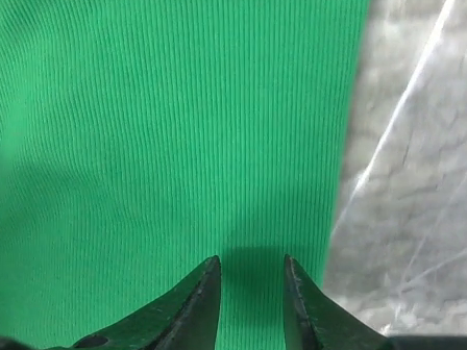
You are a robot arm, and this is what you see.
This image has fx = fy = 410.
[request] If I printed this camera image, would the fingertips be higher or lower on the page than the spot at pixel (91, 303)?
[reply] higher
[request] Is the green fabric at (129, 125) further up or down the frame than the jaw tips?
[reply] up
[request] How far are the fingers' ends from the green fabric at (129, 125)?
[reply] 2.8in
